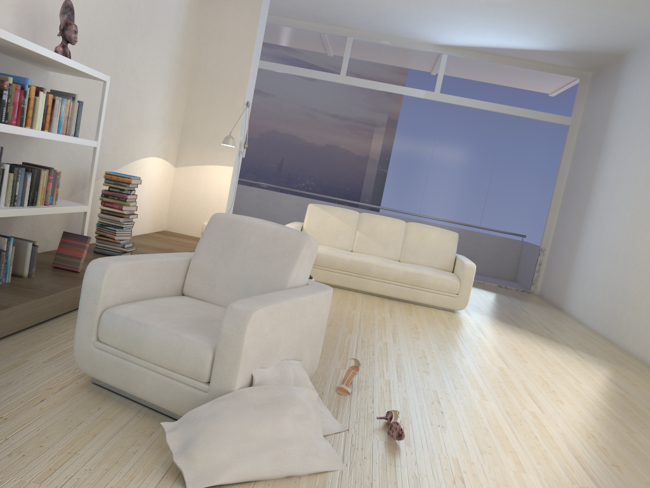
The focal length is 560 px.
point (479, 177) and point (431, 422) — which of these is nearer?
point (431, 422)

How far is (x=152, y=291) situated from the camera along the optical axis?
2.86 meters

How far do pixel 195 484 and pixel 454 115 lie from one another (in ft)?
26.4

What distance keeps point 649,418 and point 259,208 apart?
782 cm

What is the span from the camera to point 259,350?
93.3 inches

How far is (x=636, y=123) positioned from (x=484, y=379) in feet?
15.1

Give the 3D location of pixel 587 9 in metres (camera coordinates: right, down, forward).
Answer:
(2.95, -2.63, 6.33)

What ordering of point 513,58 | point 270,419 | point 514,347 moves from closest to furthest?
point 270,419 → point 514,347 → point 513,58

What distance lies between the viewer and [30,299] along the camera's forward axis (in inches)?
124

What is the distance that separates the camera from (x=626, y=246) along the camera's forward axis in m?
6.41

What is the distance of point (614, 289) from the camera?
648 cm

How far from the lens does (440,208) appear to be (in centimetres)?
919

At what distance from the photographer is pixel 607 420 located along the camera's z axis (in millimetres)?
3542

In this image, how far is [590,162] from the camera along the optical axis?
26.3ft

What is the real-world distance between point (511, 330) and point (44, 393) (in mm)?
4644

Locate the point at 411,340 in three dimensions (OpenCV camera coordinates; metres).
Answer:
(0.71, 0.79, 4.60)

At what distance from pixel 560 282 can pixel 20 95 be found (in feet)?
24.2

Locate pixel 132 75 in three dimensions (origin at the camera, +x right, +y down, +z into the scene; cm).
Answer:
(-181, -158, 530)

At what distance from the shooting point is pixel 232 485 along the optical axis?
202 cm

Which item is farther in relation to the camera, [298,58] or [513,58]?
[298,58]

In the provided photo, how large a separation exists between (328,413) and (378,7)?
645 cm

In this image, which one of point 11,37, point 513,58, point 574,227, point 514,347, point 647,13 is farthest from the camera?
point 513,58

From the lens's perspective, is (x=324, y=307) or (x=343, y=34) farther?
(x=343, y=34)
